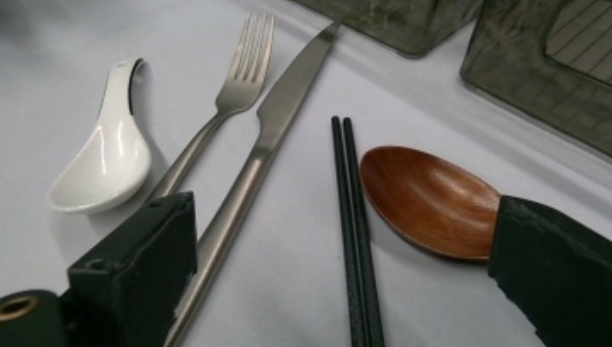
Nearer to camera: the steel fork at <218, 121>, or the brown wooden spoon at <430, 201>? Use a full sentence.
Of the steel fork at <218, 121> and the brown wooden spoon at <430, 201>, the camera is closer to the brown wooden spoon.
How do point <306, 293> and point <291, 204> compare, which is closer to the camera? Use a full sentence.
Between point <306, 293> and point <291, 204>, the lens is nearest to point <306, 293>.
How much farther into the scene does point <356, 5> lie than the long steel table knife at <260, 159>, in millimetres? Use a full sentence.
Point <356, 5> sits deeper in the scene than the long steel table knife at <260, 159>, by 56 mm.
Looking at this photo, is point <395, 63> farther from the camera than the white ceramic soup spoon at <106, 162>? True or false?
true
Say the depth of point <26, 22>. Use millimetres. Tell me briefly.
The z-distance from the camera to point <26, 22> is 284 mm.
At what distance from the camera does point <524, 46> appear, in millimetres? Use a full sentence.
The estimated depth of point <524, 46> from the camera is 167 mm.
